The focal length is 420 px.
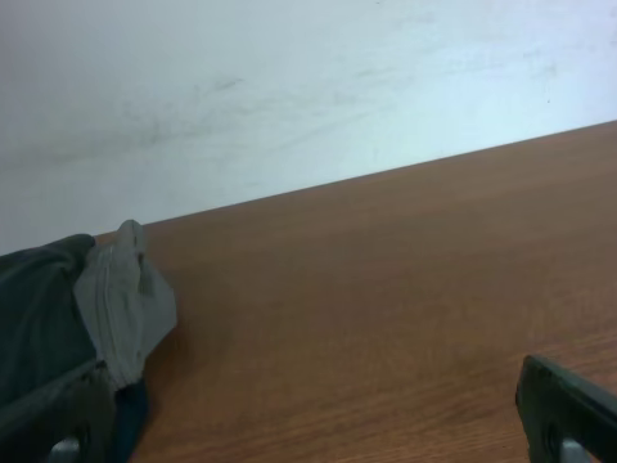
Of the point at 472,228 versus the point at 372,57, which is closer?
the point at 472,228

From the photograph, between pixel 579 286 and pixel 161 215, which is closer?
pixel 579 286

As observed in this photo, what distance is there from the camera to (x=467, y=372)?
0.290 metres

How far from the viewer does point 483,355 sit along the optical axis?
0.983 ft

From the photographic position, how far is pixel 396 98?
58.2cm

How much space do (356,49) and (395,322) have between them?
0.373 m

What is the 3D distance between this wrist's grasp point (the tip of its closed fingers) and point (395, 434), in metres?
0.199

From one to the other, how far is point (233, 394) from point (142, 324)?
88 mm

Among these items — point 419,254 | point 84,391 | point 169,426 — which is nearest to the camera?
point 84,391

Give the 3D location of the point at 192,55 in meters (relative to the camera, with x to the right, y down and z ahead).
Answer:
(-0.147, -0.222, 0.531)

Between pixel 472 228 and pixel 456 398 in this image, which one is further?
pixel 472 228

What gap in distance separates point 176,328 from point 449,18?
0.503 metres

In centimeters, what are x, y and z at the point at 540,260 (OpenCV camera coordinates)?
(21.5, 2.7, 37.9)

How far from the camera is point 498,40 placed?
0.558 meters

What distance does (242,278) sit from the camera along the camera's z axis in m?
0.452

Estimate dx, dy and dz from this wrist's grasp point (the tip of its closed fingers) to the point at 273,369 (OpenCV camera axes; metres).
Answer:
(-0.029, 0.075, 0.235)

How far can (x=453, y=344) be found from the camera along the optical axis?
1.033 ft

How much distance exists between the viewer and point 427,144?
0.618 m

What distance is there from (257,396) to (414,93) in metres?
0.456

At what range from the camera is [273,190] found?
628 mm

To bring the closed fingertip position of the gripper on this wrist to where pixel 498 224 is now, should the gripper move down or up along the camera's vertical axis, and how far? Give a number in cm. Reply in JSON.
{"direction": "up", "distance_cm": 4.1}

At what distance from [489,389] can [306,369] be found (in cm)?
13.1

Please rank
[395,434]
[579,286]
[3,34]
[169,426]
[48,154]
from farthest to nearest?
[48,154] → [3,34] → [579,286] → [169,426] → [395,434]

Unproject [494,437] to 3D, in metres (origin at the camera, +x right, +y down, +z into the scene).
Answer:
(0.112, 0.124, 0.246)

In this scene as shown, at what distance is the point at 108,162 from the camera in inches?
23.02

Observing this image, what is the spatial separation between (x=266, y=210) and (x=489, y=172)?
30.6 centimetres

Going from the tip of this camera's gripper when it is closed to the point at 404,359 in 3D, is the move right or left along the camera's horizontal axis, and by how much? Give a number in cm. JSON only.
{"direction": "right", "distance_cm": 7.1}
